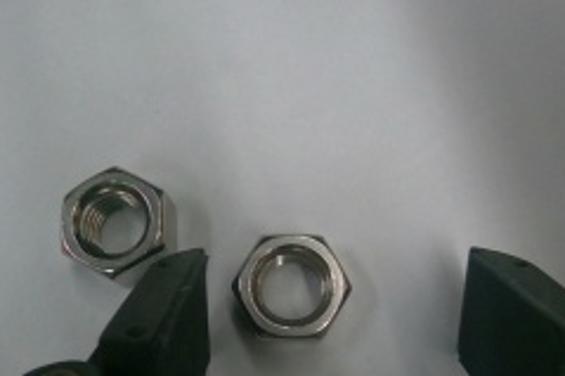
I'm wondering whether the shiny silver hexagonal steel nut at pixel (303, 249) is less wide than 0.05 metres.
Yes
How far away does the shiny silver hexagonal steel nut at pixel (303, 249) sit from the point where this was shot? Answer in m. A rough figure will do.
0.10
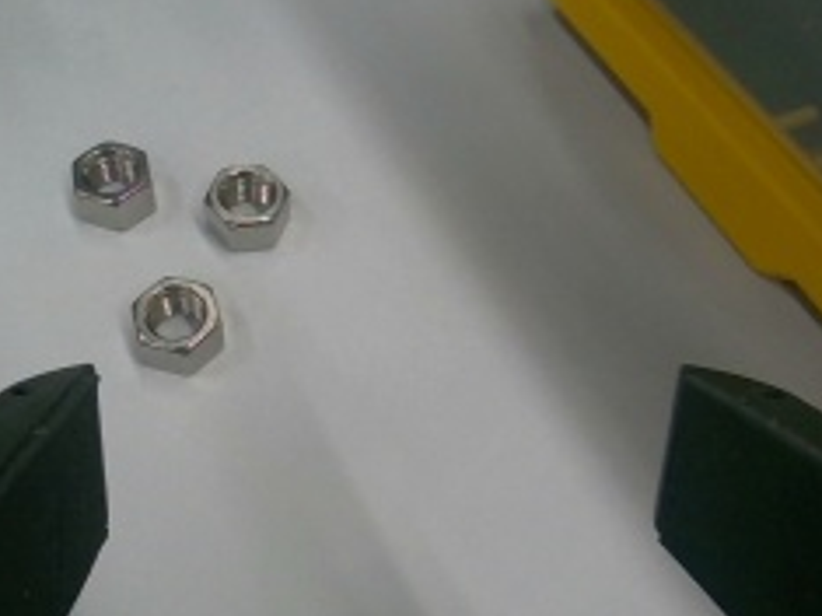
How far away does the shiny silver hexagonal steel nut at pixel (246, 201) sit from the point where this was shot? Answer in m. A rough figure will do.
0.21
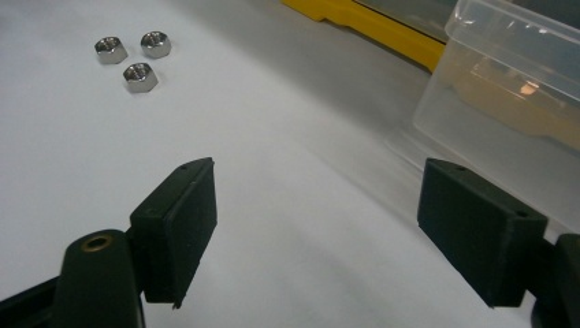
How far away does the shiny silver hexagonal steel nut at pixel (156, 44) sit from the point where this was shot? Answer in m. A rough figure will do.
0.25
